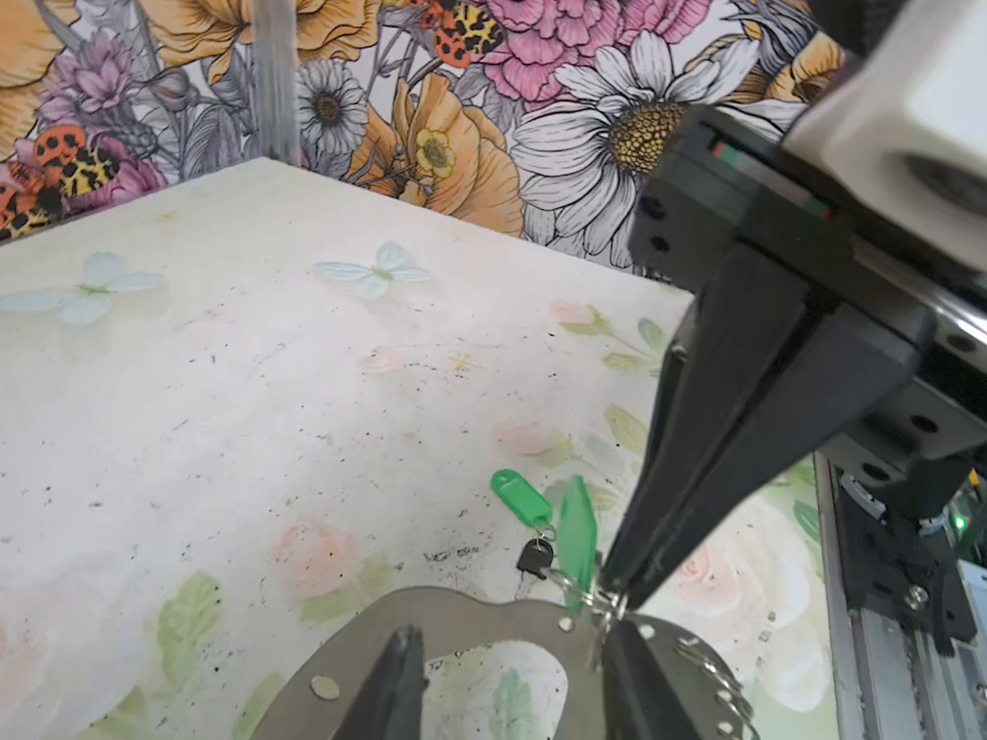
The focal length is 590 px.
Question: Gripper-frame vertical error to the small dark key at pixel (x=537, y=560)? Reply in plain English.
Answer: The gripper should go 185 millimeters down.

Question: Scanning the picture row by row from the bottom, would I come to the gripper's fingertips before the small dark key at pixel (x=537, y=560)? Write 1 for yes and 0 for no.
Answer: 1.

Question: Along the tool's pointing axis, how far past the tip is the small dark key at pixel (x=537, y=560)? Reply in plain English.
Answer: 190 millimeters.

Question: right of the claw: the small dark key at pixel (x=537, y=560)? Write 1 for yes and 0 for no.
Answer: 1

